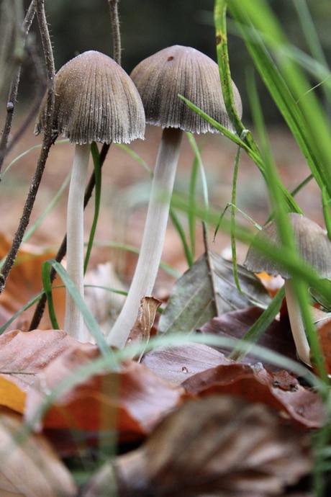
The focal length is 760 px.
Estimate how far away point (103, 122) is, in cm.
21.0
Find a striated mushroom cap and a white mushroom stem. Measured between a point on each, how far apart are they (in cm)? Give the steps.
Striated mushroom cap: pixel (95, 102), depth ≈ 21.0 cm
White mushroom stem: pixel (150, 235), depth ≈ 24.0 cm
Difference in the image plane ≈ 3.9 cm
Depth difference = 24.0 - 21.0 = 3.0 cm
Straight-line distance = sqrt(difference in the image plane^2 + depth difference^2) = sqrt(3.9^2 + 3.0^2) = 4.9 cm
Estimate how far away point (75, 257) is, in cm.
22.5
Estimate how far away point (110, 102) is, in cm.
21.0
